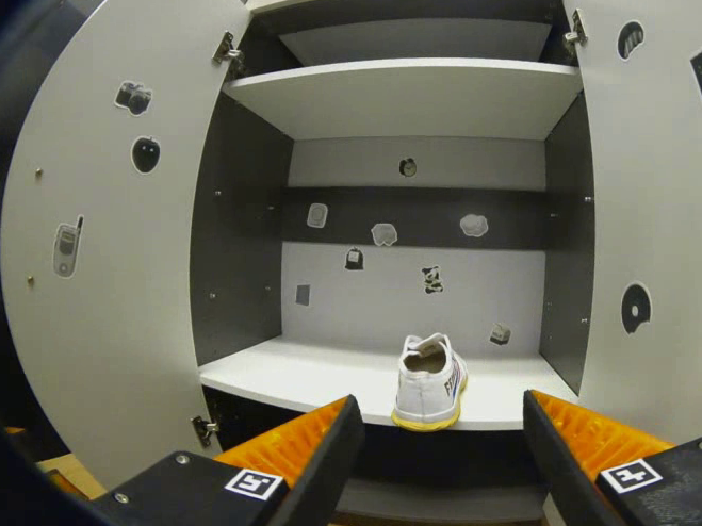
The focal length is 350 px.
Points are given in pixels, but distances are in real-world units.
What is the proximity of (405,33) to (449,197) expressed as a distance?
36.1 cm

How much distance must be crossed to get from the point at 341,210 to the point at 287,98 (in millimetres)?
277

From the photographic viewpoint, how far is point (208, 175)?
44.6cm

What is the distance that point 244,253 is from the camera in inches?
22.45

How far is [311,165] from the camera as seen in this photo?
26.79 inches

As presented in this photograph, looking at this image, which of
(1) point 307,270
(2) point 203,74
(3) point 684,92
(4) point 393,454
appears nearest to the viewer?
(3) point 684,92

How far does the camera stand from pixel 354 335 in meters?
0.674

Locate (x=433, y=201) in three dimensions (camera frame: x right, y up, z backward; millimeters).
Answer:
(152, 130, -612)

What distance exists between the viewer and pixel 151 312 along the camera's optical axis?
1.181 ft

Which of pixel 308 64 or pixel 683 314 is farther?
pixel 308 64

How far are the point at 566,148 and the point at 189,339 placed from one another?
0.629m

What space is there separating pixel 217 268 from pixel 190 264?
0.069m

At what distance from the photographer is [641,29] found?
0.122 metres

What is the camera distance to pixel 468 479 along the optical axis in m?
0.446

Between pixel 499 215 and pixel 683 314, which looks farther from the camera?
pixel 499 215

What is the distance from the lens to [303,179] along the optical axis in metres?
0.687

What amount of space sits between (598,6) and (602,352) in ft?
1.333

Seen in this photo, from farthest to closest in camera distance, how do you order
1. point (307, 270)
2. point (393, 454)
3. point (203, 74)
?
point (307, 270) > point (393, 454) > point (203, 74)

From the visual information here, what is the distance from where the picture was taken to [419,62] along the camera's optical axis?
33.6cm

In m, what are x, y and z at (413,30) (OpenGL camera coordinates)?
(0.079, 0.451, -0.449)

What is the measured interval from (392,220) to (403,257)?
0.081 m

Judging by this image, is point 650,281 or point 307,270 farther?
point 307,270

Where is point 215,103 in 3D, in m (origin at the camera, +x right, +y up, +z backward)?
(-0.212, 0.248, -0.417)
